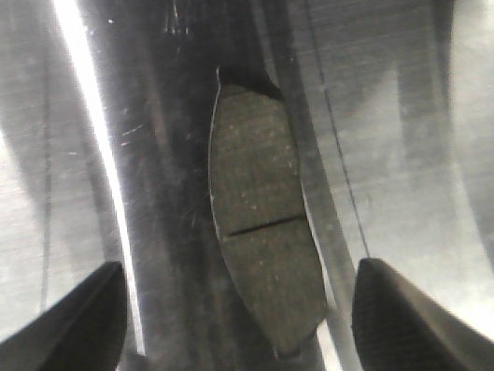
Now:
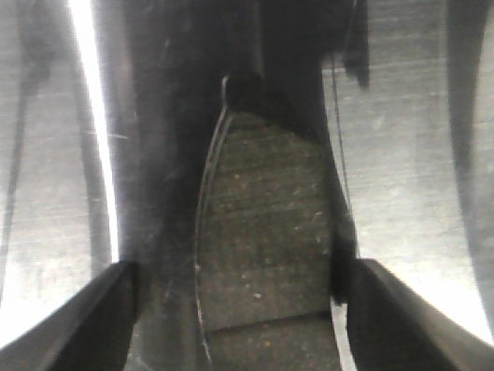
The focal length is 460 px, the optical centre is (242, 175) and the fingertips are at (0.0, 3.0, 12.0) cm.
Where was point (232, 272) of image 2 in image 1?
[235, 193]
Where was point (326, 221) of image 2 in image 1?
[293, 152]
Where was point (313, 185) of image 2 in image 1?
[282, 128]
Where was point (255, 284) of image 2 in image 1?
[251, 199]
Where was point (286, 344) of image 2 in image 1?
[277, 240]
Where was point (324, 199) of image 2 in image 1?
[290, 137]
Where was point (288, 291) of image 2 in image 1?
[274, 202]
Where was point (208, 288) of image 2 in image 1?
[220, 205]
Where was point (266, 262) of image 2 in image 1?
[257, 183]
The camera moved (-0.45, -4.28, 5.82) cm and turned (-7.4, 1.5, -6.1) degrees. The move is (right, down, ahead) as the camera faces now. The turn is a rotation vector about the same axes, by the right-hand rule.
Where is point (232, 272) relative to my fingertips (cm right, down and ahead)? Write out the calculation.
In image 1: (235, 193)
Lens distortion: small
Corrected for the turn = (235, 193) rotated by (7.4, -1.5, 6.1) degrees = (224, 132)
Disparity in y = 132 - 272 = -140 px
Pixels from centre = 132 - 175 = -43 px
Depth = (focal length × move down - pixels from centre × move ahead) / disparity = (460 × (-4.28) - (-43) × 5.82) / (-140) = (-1968.8 - (-250.26)) / (-140) = -1718.54 / (-140) = 12.3 cm
Right of the camera = (x - centre x) × depth / focal length = (232 - 242) × 12.3 / 460 = -0.3 cm
Down from the camera = (y - centre y) × depth / focal length = (272 - 175) × 12.3 / 460 = 2.6 cm
From the fingertips = (right, down, depth) - fingertips = (-0.3, 2.6, 12.3) - (0.0, 3.0, 12.0) = (-0.3, -0.4, 0.3) cm
Between the fingers? yes
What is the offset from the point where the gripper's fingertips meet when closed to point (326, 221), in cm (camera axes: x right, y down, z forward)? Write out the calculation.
In image 1: (293, 152)
Lens distortion: small
Corrected for the turn = (293, 152) rotated by (7.4, -1.5, 6.1) degrees = (287, 97)
Disparity in y = 97 - 221 = -124 px
Pixels from centre = 97 - 175 = -78 px
Depth = (focal length × move down - pixels from centre × move ahead) / disparity = (460 × (-4.28) - (-78) × 5.82) / (-124) = (-1968.8 - (-453.96)) / (-124) = -1514.84 / (-124) = 12.2 cm
Right of the camera = (x - centre x) × depth / focal length = (326 - 242) × 12.2 / 460 = 2.2 cm
Down from the camera = (y - centre y) × depth / focal length = (221 - 175) × 12.2 / 460 = 1.2 cm
From the fingertips = (right, down, depth) - fingertips = (2.2, 1.2, 12.2) - (0.0, 3.0, 12.0) = (2.2, -1.8, 0.2) cm
Between the fingers? maybe
